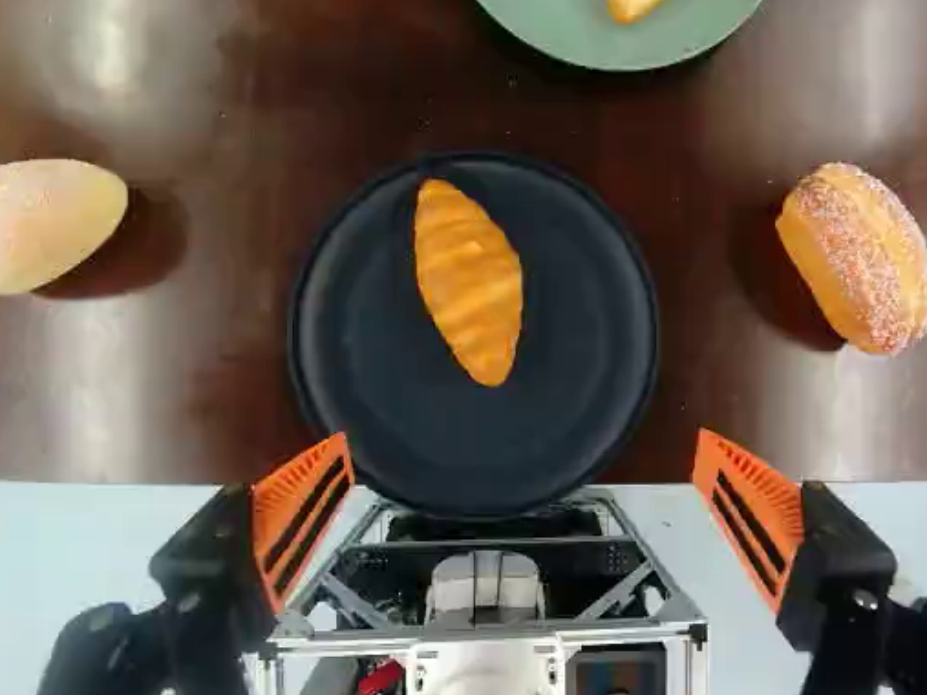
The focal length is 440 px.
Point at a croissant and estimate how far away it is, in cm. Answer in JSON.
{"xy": [467, 282], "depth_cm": 27.5}
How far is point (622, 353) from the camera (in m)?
0.32
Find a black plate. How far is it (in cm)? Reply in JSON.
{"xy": [589, 357], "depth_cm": 32.2}
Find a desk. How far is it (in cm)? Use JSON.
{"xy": [194, 394], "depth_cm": 31.4}
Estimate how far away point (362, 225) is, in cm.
30.6
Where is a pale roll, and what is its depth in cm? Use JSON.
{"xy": [39, 224], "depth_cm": 26.2}
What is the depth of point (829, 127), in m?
0.33
